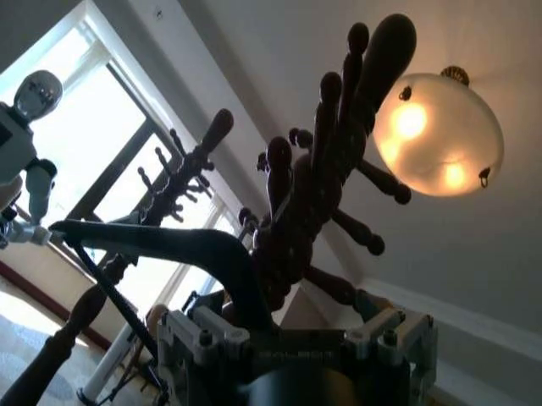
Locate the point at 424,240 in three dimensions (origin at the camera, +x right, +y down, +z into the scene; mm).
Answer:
(1356, 215, 2471)

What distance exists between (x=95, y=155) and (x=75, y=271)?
1220 mm

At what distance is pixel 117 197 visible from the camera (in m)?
4.07

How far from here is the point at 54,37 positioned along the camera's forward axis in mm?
2807

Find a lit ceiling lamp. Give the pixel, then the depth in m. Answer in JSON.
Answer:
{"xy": [435, 131], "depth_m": 1.198}

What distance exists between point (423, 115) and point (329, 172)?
985 millimetres

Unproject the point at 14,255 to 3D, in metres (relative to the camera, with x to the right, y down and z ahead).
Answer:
(-3.130, 0.424, 3.279)

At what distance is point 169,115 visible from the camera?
340.8 centimetres

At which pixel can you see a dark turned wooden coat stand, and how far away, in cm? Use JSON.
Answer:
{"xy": [322, 178], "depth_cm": 43.3}

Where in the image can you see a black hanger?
(169,250)

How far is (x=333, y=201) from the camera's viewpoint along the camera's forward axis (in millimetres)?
438

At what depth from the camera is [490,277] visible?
2.25 m

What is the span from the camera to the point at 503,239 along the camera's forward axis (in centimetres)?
193.2

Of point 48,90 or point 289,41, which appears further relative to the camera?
point 289,41

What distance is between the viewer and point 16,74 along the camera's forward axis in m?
2.64

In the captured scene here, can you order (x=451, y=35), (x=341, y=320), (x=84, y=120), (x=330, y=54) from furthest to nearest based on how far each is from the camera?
(x=341, y=320) → (x=84, y=120) → (x=330, y=54) → (x=451, y=35)

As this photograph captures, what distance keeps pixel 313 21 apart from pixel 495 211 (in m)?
1.55

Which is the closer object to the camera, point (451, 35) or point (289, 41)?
point (451, 35)

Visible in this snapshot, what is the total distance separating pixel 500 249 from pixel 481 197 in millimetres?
431

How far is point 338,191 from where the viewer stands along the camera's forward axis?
44.4 cm
